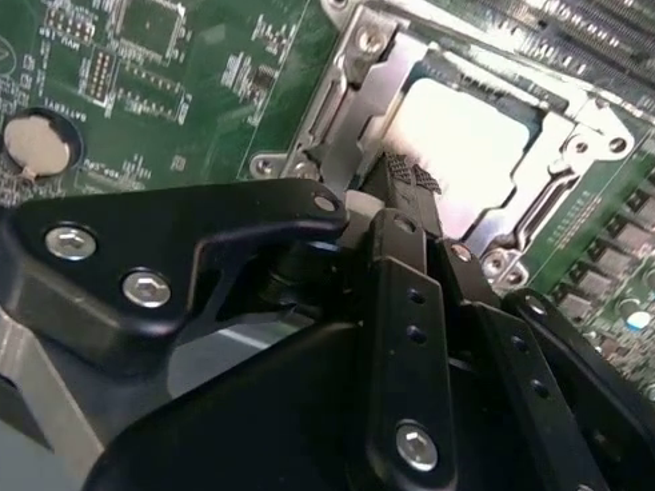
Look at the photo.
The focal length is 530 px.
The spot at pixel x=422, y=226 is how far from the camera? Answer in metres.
0.132 metres
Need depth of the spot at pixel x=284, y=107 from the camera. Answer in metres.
0.158 metres
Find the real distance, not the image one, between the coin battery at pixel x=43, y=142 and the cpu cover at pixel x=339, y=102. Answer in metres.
0.092 metres
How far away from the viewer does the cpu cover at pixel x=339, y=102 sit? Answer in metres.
0.150 metres
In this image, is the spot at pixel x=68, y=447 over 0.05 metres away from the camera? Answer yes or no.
yes
